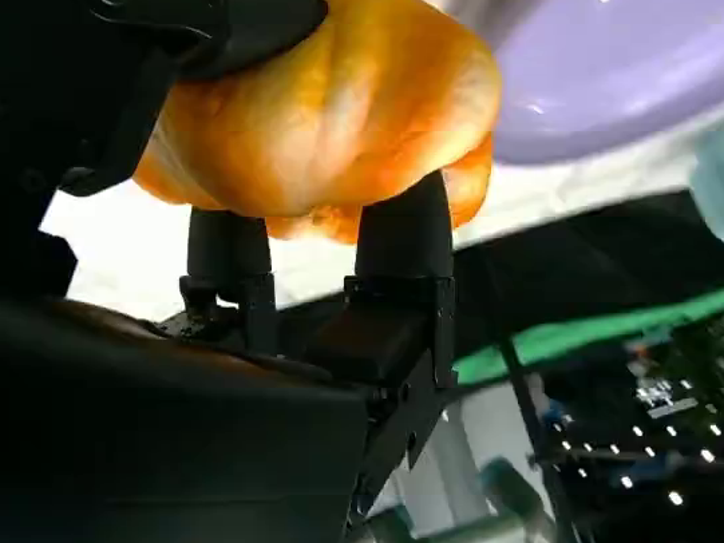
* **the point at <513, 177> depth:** 38.3cm
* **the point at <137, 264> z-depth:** 33.7cm
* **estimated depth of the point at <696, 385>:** 401.3cm
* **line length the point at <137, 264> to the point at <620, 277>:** 76.4cm
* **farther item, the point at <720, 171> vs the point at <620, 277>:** the point at <620, 277>
